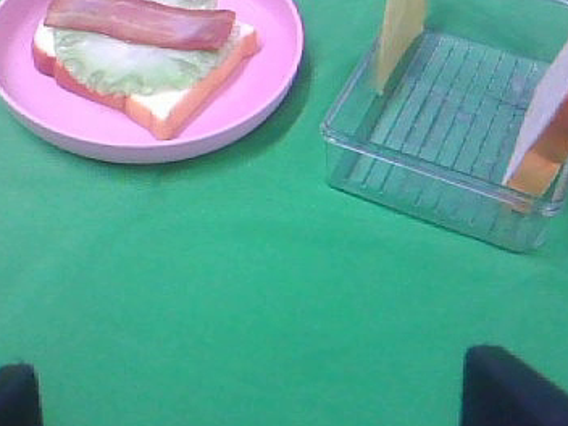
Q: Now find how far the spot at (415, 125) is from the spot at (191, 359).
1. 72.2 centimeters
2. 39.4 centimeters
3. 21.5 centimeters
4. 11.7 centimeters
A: 3
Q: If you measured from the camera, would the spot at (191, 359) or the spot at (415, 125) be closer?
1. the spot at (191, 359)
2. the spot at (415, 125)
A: 1
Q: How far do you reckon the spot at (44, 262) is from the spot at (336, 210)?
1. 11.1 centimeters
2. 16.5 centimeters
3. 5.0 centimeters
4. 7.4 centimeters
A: 2
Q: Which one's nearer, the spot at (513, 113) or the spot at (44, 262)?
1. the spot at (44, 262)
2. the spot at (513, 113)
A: 1
